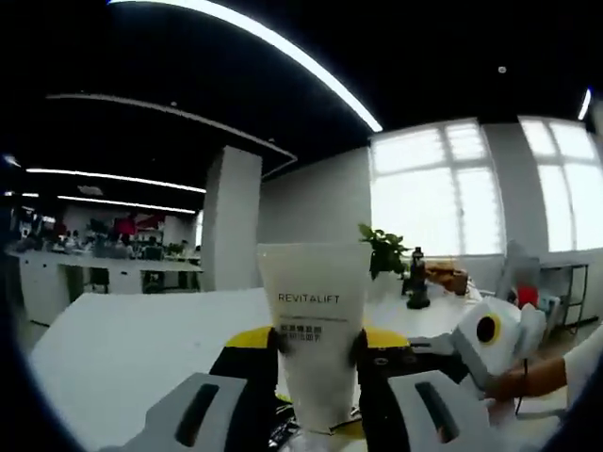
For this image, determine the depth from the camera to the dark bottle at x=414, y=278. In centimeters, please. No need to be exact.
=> Approximately 80 cm.
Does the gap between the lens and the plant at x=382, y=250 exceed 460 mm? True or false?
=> True
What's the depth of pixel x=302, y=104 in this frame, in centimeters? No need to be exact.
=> Somewhere near 209 cm.
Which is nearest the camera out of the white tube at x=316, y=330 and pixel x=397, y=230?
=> The white tube at x=316, y=330 is closer.
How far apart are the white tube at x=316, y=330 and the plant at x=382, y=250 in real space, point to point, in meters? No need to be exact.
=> Just about 0.96 m.
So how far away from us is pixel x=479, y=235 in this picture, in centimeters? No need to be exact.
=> 162 cm.
